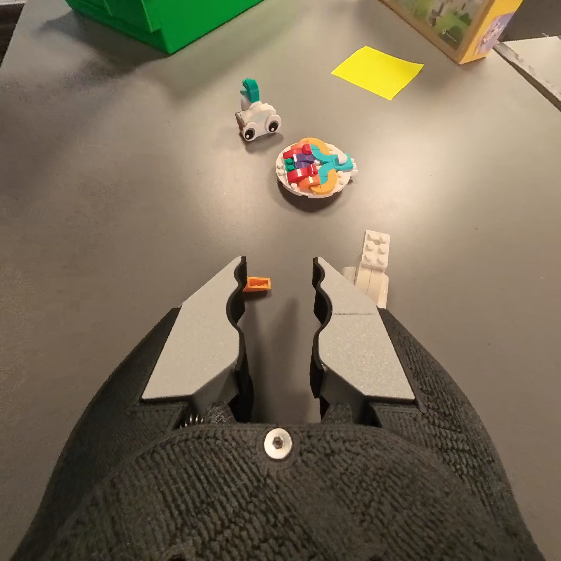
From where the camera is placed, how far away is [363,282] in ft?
0.479

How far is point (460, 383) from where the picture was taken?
0.144m

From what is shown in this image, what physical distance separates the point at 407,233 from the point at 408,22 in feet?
1.125

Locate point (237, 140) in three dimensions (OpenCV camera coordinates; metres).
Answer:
(-0.041, -0.133, 0.224)

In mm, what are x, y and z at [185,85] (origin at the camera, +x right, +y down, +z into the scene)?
(-103, -212, 256)

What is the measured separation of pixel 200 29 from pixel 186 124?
161 mm

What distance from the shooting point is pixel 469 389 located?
0.467 ft

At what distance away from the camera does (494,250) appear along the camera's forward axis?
0.182m

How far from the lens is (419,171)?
8.39 inches

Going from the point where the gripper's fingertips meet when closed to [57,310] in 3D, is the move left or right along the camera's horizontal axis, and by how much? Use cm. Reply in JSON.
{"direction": "left", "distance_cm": 14.8}

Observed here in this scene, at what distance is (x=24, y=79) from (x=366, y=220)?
0.391 m

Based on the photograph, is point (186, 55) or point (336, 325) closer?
point (336, 325)

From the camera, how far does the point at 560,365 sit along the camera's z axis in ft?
0.488

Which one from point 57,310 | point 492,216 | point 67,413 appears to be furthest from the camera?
point 492,216

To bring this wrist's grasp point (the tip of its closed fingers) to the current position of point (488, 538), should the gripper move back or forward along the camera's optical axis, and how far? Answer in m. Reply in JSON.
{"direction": "back", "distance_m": 0.115}

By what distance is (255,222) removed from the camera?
0.616 ft

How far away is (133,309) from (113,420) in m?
0.116

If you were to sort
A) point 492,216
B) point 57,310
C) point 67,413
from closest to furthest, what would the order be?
point 67,413 → point 57,310 → point 492,216

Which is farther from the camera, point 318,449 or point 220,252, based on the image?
point 220,252

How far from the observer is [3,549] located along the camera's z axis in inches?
4.36

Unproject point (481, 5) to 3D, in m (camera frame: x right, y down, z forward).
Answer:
(0.208, -0.284, 0.243)

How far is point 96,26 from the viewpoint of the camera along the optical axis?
301mm

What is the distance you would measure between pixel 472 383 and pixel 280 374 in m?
0.118

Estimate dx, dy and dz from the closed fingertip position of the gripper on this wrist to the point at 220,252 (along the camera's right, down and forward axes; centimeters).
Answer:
(-4.5, -0.8, 2.4)

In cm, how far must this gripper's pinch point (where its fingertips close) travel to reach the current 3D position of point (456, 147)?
21.7

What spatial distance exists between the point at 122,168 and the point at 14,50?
25.2cm

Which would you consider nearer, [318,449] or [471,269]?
[318,449]
